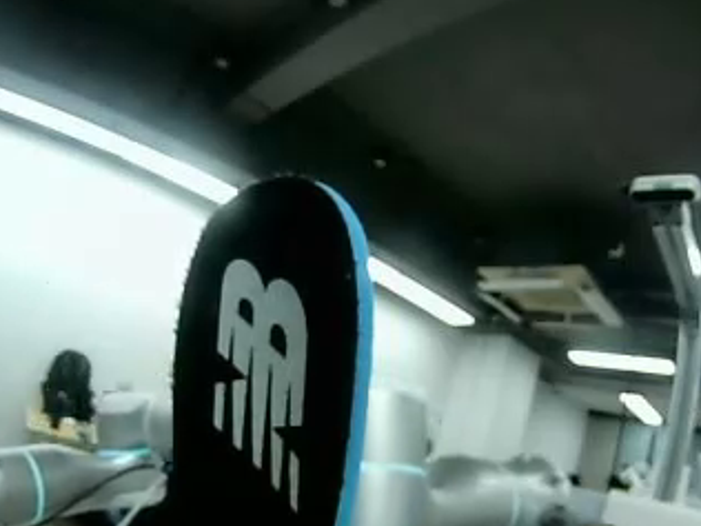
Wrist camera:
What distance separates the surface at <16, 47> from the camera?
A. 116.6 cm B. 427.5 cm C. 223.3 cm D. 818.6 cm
C
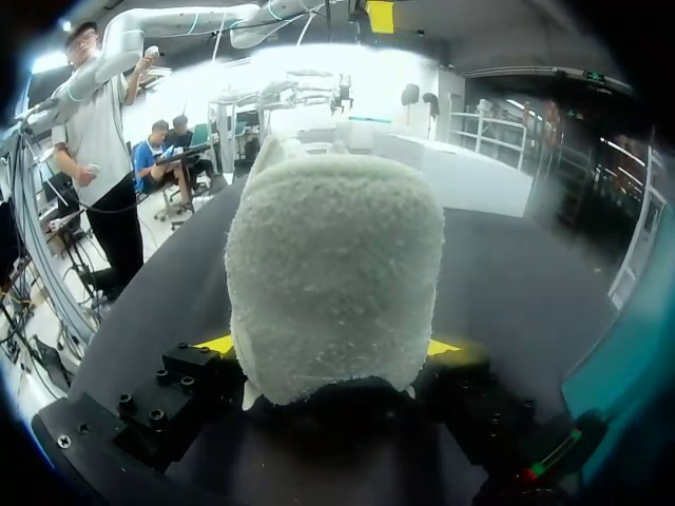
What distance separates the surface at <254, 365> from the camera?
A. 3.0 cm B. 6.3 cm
B
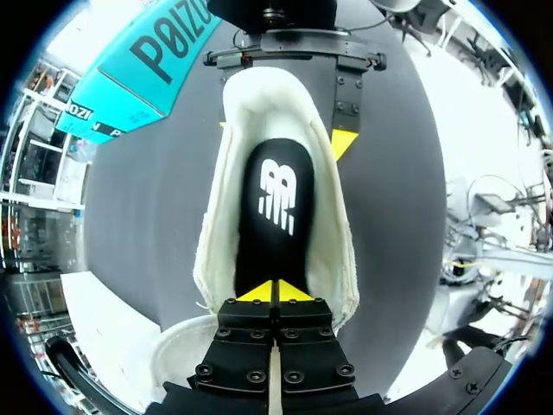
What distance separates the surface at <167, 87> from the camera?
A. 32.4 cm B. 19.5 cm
B
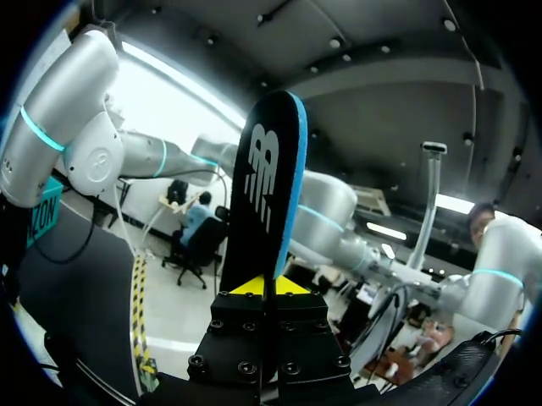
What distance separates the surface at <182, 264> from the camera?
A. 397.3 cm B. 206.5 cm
B
